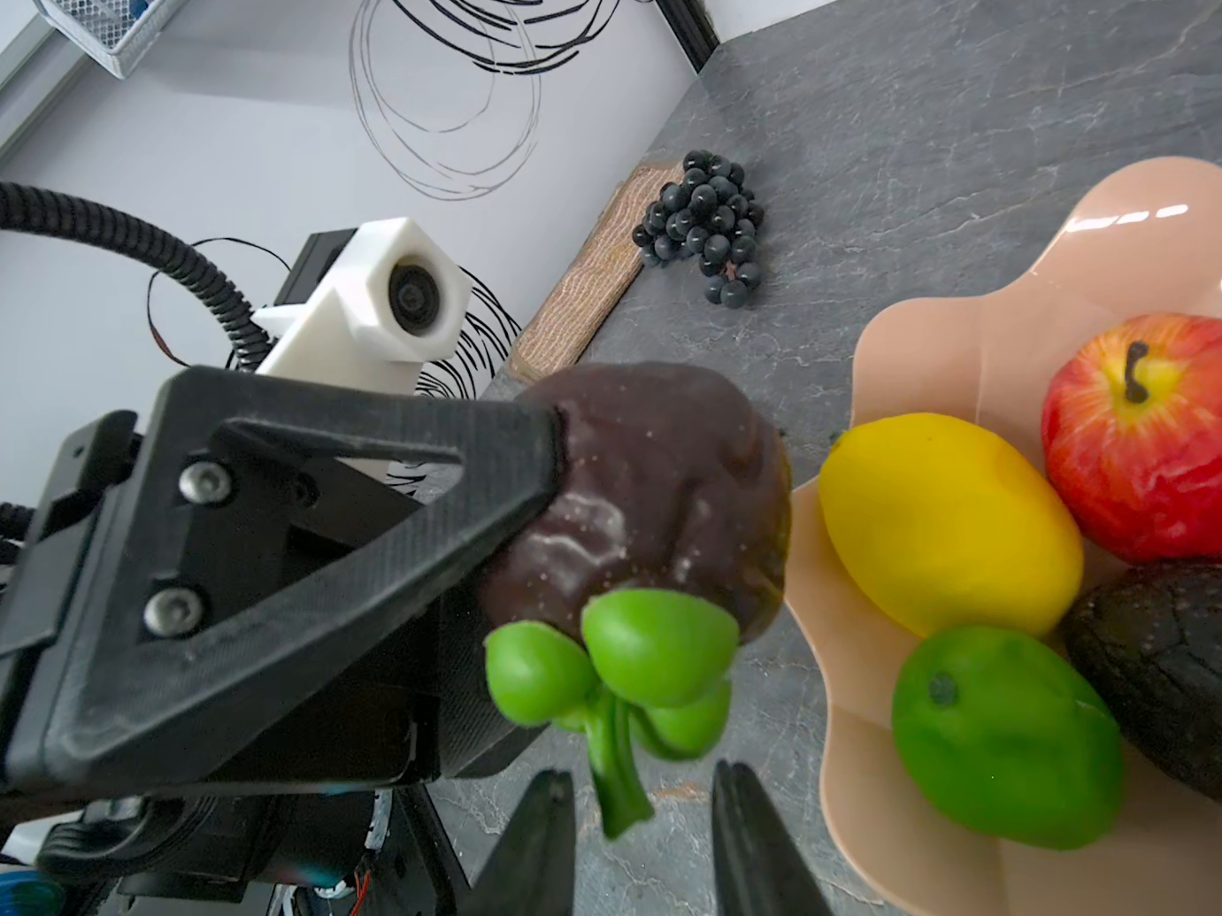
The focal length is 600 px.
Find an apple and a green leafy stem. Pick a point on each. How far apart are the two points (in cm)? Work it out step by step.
Apple: pixel (1186, 415), depth ≈ 15.9 cm
Green leafy stem: pixel (643, 688), depth ≈ 8.4 cm
Difference in the image plane ≈ 15.1 cm
Depth difference = 15.9 - 8.4 = 7.5 cm
Straight-line distance = √(difference in the image plane² + depth difference²) = √(15.1² + 7.5²) = 16.9 cm
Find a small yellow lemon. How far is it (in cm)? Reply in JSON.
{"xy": [950, 526], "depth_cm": 17.6}
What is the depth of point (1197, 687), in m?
0.141
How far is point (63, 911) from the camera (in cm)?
60.5
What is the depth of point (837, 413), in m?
0.325
